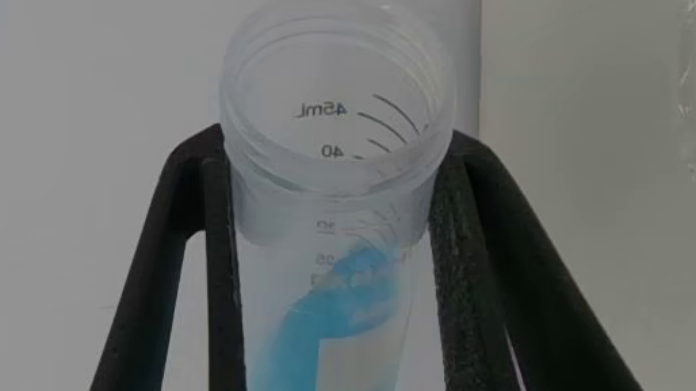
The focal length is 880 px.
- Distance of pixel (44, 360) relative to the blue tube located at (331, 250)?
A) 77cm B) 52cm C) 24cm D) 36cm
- C
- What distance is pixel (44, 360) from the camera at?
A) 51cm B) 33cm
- B
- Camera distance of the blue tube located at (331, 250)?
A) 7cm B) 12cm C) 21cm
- B
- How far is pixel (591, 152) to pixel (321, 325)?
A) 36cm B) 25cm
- B
